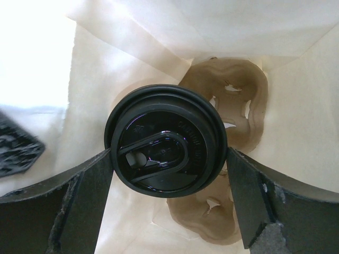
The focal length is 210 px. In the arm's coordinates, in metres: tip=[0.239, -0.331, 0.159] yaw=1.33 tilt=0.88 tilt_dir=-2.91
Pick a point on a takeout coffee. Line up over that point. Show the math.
Takeout coffee: at (159, 127)
Spot straight below the gripper: (170, 153)
Offset right in the image: about -0.003 m
Offset up in the image: about 0.019 m
Image right, in the arm's axes = (cos(yaw), sin(yaw)) = (cos(1.33), sin(1.33)) = (0.238, 0.971)
Image up, in the arm's axes = (-sin(yaw), cos(yaw)) = (-0.971, 0.238)
Move = offset right * image right + offset up * image up = -0.003 * (0.238, 0.971) + 0.019 * (-0.971, 0.238) = (-0.019, 0.002) m
New position = tip + move = (0.239, -0.331) + (-0.019, 0.002) = (0.220, -0.329) m
Distance to move = sqrt((-0.019)^2 + 0.002^2) = 0.019 m
Lined up to begin with (within 0.02 m)? 0.019 < 0.02, so yes
